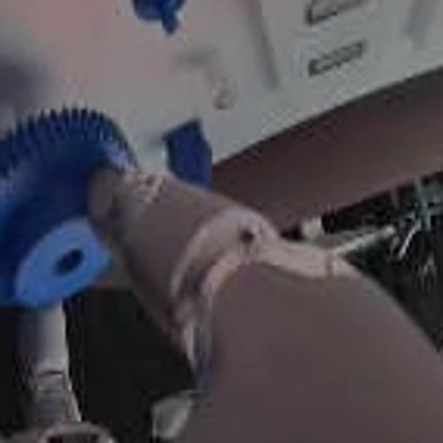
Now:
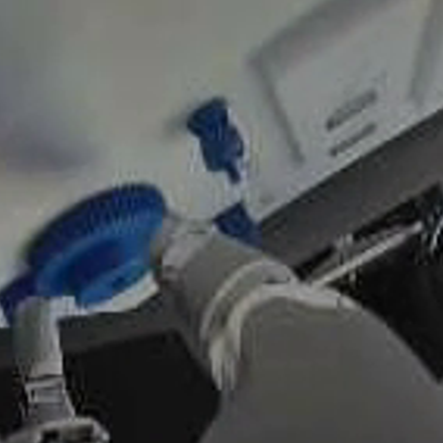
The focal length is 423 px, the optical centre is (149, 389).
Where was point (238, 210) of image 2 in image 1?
[193, 130]
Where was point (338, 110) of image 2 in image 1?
out of view
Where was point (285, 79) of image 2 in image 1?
out of view
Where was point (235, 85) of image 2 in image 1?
out of view
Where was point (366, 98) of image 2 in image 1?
out of view
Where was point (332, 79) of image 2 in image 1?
out of view
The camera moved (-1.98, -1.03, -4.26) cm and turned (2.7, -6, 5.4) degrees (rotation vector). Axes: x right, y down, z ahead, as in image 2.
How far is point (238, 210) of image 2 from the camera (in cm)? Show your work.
Same point in image 1: (193, 130)
Lens distortion: too large to triangulate
Depth ≈ 23.3 cm
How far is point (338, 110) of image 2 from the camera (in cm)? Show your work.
Same point in image 1: out of view, so can't triangulate
Depth ≈ 15.0 cm
